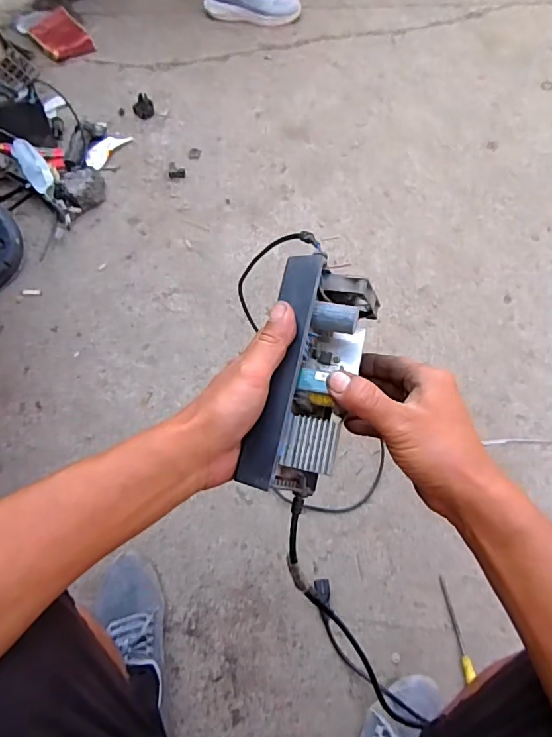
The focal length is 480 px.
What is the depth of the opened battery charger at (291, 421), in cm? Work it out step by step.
Endpoints: (321, 252), (264, 491)
True size ≈ 20.1 cm
Size in the image = √((321 − 264)² + (491 − 252)²) = 246 px
Depth = focal length × true size ÷ size in the image = 480 × 20.1 ÷ 246 = 39.2 cm
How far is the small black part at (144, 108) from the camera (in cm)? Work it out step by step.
Endpoints: (143, 93), (143, 120)
True size ≈ 7.3 cm
Size in the image = 120 − 93 = 27 px
Depth = focal length × true size ÷ size in the image = 480 × 7.3 ÷ 27 = 129.8 cm
